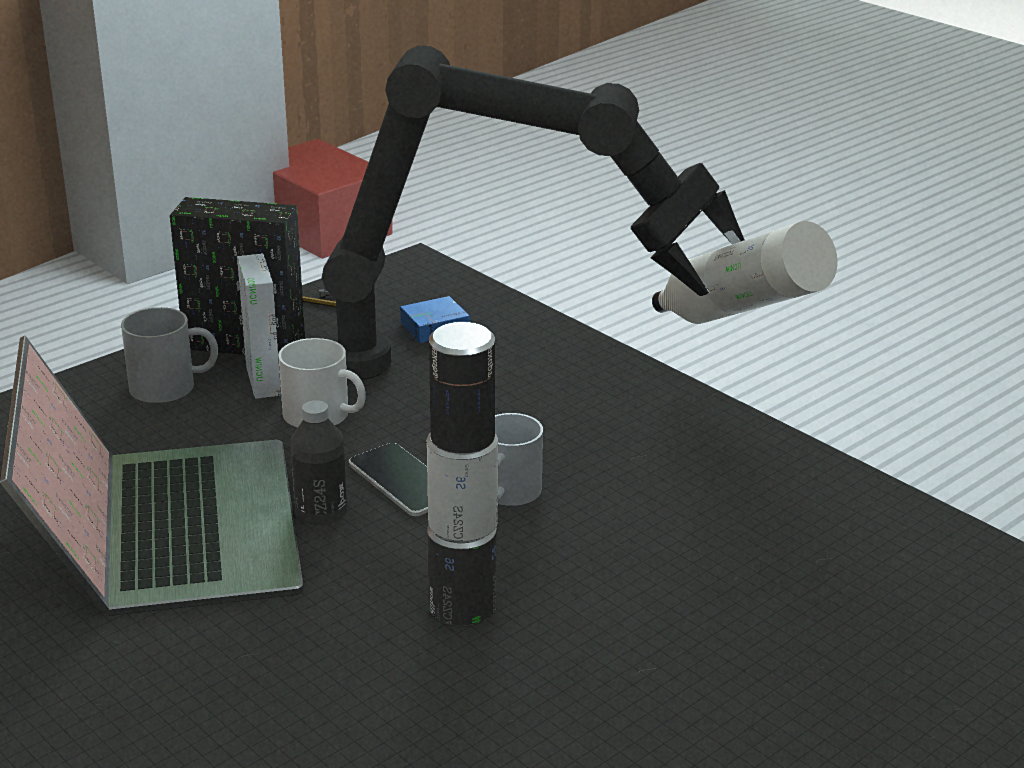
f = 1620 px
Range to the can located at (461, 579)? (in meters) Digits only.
1.72
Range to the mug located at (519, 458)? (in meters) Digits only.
1.93
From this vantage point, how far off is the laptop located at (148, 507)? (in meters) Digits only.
1.93
